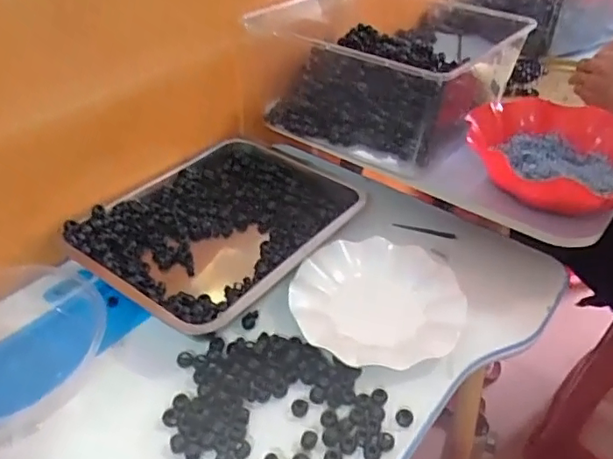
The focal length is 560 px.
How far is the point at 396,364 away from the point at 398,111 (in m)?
0.38

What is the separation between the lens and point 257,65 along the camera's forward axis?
2.379 feet

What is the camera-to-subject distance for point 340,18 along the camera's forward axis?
1.00 metres

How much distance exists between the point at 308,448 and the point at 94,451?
0.18 m

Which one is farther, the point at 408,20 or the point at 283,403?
the point at 408,20

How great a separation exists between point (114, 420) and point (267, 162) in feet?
1.29

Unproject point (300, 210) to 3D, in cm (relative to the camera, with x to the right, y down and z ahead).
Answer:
(-0.7, -2.5, 71.4)

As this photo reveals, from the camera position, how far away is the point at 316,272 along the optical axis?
2.072ft

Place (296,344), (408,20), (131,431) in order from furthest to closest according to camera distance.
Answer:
1. (408,20)
2. (296,344)
3. (131,431)

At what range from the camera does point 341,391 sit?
523mm

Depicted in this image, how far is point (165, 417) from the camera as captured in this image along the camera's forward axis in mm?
502

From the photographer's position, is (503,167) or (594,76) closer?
(503,167)

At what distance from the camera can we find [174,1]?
2.087 ft

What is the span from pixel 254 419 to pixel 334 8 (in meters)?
0.73

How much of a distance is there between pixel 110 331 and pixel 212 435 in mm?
190

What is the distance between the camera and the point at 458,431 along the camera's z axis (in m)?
0.95

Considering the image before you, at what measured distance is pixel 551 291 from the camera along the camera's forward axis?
0.64m

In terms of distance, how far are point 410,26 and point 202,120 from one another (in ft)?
1.75

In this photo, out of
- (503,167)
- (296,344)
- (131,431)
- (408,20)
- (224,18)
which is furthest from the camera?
(408,20)

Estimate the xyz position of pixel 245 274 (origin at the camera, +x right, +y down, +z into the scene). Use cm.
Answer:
(-7.0, 5.2, 64.4)

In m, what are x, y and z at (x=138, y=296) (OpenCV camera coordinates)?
(-0.165, 0.066, 0.555)

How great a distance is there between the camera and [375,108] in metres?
0.76
